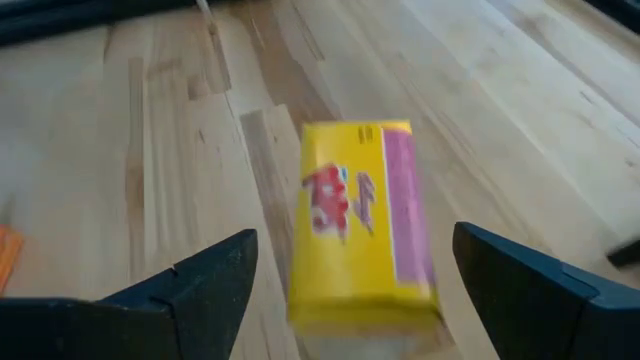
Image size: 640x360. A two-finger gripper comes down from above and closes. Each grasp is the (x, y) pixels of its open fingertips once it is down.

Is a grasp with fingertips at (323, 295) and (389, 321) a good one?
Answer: No

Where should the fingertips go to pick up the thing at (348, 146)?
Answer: [[274, 239], [440, 238]]

